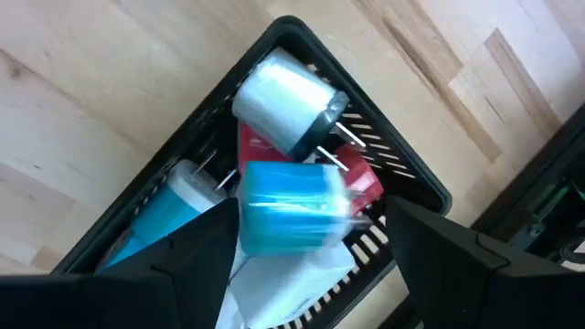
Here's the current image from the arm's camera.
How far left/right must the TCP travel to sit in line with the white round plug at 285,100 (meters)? About 0.012 m to the left.
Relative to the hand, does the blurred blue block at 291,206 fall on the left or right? Left.
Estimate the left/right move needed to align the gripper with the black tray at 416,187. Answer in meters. Something like 0.049 m to the right.
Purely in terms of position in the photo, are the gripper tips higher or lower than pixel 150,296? The gripper tips are higher in the photo.
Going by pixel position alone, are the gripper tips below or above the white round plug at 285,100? In the picture, the gripper tips are below the white round plug at 285,100.
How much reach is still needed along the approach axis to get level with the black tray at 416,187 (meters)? Around 0.032 m forward.
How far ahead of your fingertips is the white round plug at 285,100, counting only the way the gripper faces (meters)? 0.008 m or so.
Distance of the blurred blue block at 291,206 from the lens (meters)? Looks like 0.103 m.
